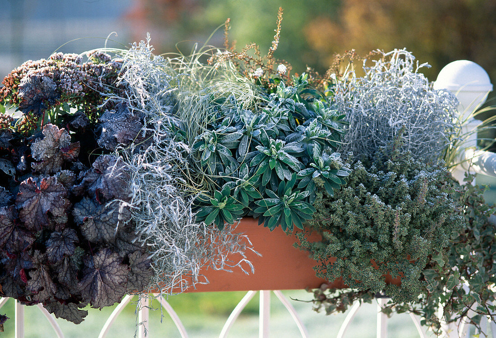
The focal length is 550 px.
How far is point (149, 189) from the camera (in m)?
0.921
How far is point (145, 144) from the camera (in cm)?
95.3
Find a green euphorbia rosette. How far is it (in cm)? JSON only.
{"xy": [285, 207], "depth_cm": 95.2}
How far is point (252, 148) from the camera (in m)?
1.013
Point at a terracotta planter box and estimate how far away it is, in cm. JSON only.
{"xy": [271, 265], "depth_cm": 103.5}
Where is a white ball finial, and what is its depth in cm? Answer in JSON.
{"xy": [465, 84], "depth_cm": 126.8}
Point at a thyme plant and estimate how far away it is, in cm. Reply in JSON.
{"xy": [385, 223], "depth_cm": 97.2}
